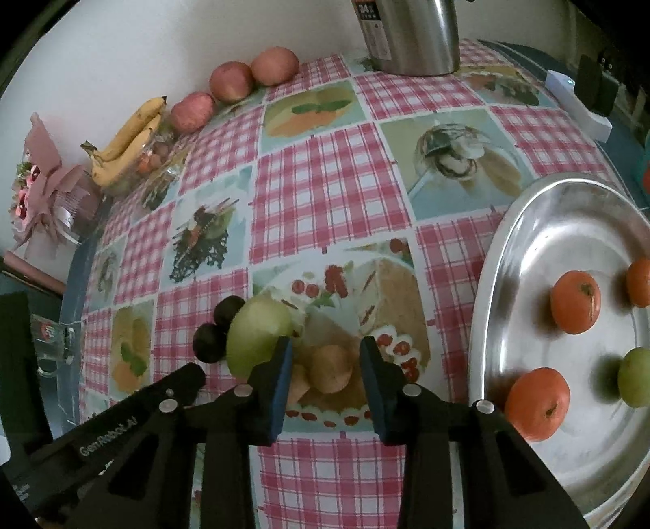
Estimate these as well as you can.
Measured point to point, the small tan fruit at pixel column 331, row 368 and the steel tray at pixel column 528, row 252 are 137 millimetres apart.
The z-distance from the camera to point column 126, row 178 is 326 millimetres.
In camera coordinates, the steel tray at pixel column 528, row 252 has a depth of 115 millimetres.
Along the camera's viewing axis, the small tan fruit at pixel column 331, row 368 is 122 millimetres out.
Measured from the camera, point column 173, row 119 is 293 millimetres away.
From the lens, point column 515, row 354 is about 106 millimetres away.
